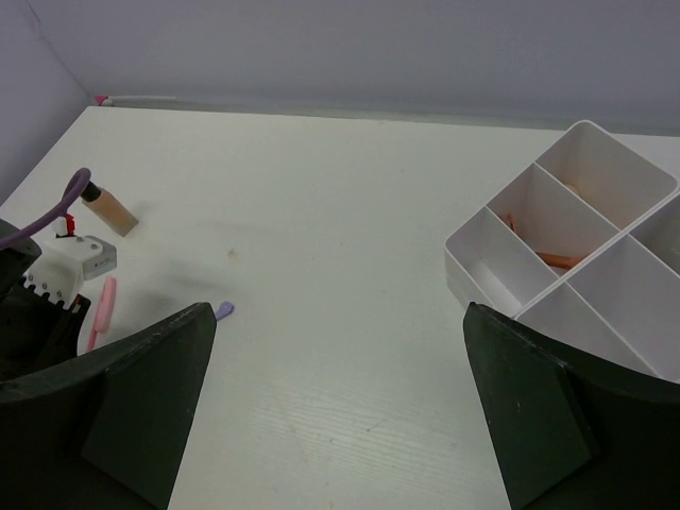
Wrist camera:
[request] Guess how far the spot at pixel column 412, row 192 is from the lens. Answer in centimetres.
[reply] approximately 51.6 centimetres
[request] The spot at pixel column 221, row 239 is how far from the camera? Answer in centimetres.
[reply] approximately 54.6 centimetres
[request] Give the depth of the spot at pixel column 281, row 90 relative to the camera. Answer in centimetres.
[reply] approximately 67.5 centimetres
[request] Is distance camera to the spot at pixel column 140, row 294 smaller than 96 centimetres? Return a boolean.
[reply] true
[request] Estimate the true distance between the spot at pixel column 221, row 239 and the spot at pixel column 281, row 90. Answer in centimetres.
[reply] approximately 28.4 centimetres
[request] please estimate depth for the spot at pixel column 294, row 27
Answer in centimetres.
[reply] approximately 56.4 centimetres
